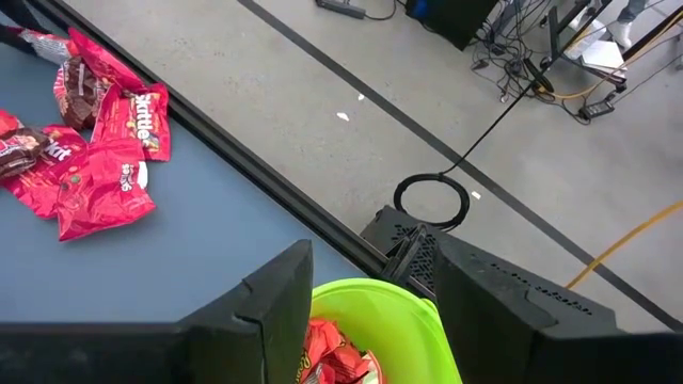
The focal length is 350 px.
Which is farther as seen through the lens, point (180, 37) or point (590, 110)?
point (590, 110)

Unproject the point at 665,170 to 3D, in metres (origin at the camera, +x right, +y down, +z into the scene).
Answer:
(2.068, -0.155, 2.198)

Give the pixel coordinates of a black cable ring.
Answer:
(432,201)

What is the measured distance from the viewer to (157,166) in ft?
1.12

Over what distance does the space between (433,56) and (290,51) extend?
0.88m

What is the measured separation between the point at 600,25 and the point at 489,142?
128.6 centimetres

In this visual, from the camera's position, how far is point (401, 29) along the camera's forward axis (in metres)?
2.06

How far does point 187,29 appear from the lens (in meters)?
1.57

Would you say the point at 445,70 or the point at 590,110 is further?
the point at 590,110

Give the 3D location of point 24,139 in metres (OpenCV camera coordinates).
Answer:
(-0.284, -0.049, 0.304)

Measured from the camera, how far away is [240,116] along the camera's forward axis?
56.09 inches

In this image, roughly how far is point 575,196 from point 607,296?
0.52m

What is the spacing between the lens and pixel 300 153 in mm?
1427

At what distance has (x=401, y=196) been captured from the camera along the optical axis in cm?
144.1

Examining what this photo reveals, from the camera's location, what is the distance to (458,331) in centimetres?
8.7

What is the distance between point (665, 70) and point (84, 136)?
4.05m

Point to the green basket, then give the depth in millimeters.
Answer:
(374, 310), 256 millimeters

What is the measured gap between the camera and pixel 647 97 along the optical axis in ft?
8.51

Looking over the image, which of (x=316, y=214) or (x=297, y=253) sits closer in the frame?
(x=297, y=253)
